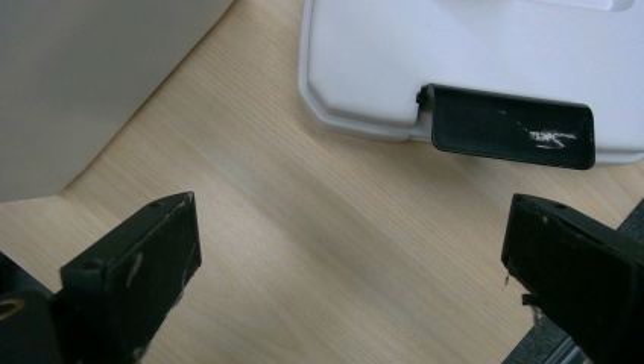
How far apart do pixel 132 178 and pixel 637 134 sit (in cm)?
24.5

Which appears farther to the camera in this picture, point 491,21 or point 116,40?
point 491,21

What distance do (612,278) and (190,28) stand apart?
176 millimetres

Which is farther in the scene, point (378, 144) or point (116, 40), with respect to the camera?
point (378, 144)

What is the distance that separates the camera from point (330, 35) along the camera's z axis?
0.480 ft

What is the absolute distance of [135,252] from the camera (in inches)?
2.49

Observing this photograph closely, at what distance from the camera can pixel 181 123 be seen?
0.175m

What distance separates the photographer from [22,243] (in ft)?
0.582

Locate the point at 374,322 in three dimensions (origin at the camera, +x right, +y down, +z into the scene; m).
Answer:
(0.029, 0.076, 0.178)

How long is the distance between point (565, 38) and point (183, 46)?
17.8 cm

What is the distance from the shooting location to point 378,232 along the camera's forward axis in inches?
6.97

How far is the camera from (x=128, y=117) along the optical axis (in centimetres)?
17.1

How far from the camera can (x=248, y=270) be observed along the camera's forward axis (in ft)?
0.583

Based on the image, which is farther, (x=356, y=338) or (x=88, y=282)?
(x=356, y=338)

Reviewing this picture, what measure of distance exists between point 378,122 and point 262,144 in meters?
0.063

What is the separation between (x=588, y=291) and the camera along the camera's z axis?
0.067 meters

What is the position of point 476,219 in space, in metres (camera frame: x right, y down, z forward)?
(0.084, 0.020, 0.177)

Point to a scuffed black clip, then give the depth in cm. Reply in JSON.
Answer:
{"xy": [512, 135], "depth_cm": 13.1}
